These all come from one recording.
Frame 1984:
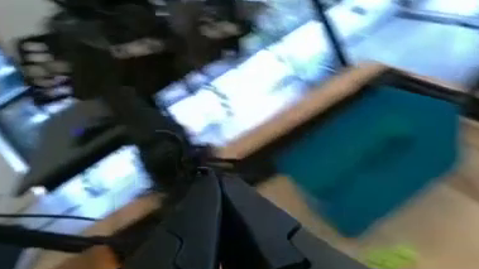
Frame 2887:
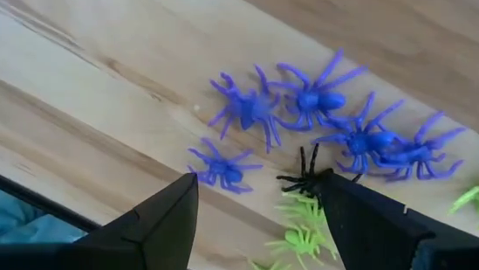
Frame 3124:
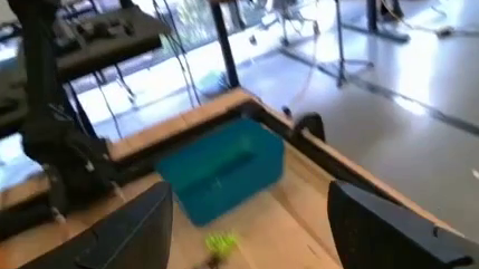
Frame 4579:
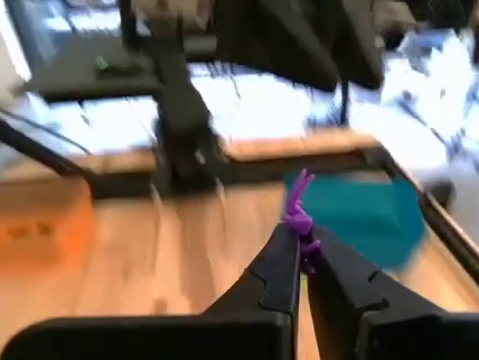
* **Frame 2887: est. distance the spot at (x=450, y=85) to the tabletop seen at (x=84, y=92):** 14 cm
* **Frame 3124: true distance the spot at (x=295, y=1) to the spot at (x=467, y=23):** 143 cm
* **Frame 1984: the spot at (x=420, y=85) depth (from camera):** 64 cm
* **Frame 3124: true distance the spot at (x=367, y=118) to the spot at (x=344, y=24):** 171 cm
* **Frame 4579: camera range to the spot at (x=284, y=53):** 17 cm
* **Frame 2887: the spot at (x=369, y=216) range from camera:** 7 cm
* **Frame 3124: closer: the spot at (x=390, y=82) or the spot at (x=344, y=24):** the spot at (x=390, y=82)
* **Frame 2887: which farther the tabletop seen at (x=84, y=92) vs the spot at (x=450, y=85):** the tabletop seen at (x=84, y=92)
